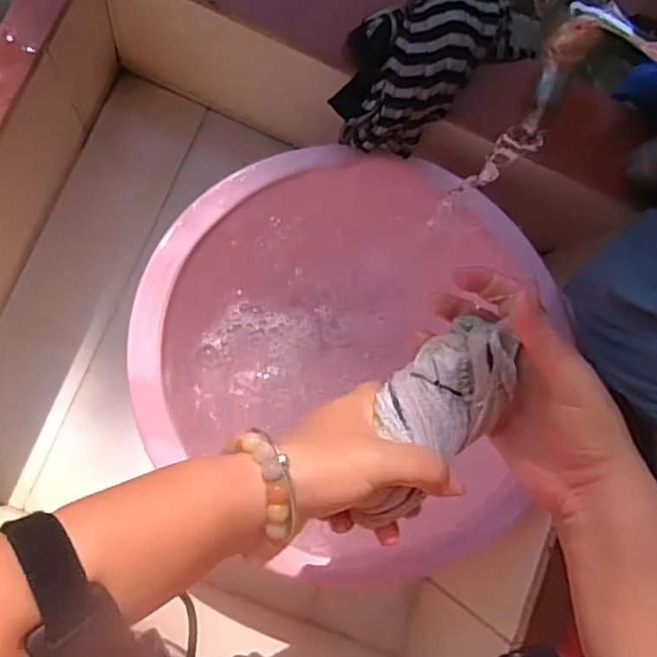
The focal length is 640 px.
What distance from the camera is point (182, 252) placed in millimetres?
475

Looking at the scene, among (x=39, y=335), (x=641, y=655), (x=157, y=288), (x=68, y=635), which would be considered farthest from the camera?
(x=39, y=335)

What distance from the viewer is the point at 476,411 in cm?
36.5

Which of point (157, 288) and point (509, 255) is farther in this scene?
point (509, 255)

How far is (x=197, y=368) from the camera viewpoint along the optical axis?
0.494m

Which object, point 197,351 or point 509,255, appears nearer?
point 197,351

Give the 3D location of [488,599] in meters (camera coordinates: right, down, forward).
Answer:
(0.134, 0.231, 0.573)

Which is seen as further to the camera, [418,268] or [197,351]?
[418,268]

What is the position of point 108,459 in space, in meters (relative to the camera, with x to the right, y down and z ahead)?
(-0.214, 0.126, 0.606)

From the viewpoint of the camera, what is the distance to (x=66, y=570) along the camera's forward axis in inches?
9.92

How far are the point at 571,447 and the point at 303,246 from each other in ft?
0.872

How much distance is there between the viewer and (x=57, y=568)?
250 millimetres

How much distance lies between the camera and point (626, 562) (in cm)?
32.6

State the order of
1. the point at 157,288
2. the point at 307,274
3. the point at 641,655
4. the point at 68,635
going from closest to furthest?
the point at 68,635 → the point at 641,655 → the point at 157,288 → the point at 307,274

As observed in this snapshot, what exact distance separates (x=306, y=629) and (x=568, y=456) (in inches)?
15.25

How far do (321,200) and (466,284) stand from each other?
0.572 feet

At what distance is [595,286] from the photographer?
501 millimetres

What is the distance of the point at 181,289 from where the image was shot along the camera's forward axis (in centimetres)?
49.3

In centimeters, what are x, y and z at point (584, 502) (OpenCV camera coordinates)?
(12.7, 8.7, 33.9)

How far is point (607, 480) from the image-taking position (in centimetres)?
33.1

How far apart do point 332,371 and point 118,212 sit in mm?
277

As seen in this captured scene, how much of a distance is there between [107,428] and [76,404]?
38 mm

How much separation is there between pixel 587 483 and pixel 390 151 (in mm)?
303
